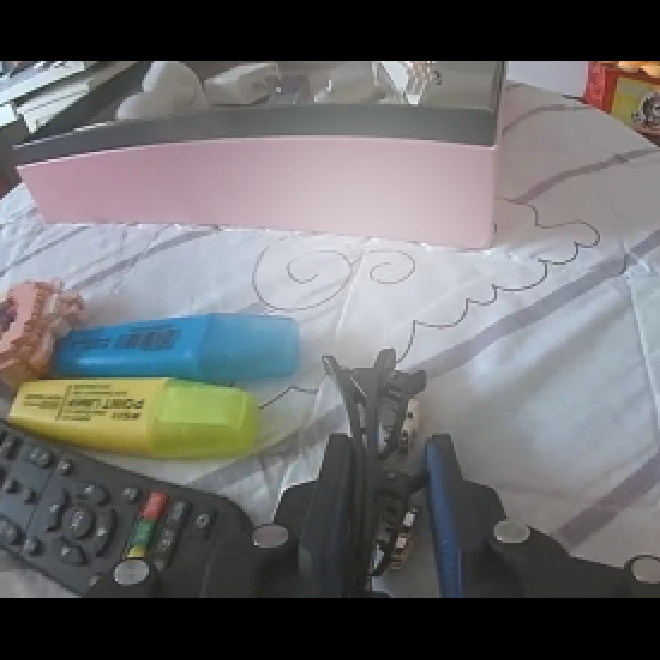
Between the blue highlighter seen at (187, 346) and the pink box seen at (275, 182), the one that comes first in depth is the blue highlighter.
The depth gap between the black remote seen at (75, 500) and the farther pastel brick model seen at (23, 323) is 4 cm.
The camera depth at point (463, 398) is 13 cm.
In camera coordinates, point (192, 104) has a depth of 28 cm.
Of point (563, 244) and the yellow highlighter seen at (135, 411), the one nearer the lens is the yellow highlighter seen at (135, 411).
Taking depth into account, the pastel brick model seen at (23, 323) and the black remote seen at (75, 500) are 8 cm apart.
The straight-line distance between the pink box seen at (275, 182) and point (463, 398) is 11 cm.
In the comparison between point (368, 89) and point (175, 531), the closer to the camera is point (175, 531).
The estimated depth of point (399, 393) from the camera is 13 cm.
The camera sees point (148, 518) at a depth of 11 cm.
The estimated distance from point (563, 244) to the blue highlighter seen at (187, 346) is 15 cm.
